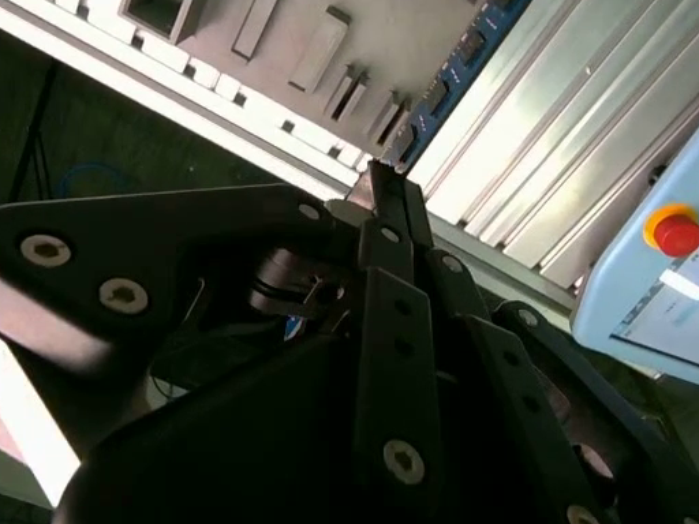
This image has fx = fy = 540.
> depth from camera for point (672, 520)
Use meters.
0.086 m.
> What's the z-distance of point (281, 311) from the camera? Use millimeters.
112 mm.
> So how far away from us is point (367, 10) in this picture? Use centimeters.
34.4 cm.
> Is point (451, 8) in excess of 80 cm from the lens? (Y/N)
N.
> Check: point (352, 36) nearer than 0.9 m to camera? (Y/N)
Y.
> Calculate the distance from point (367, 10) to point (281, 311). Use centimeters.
29.2 cm.
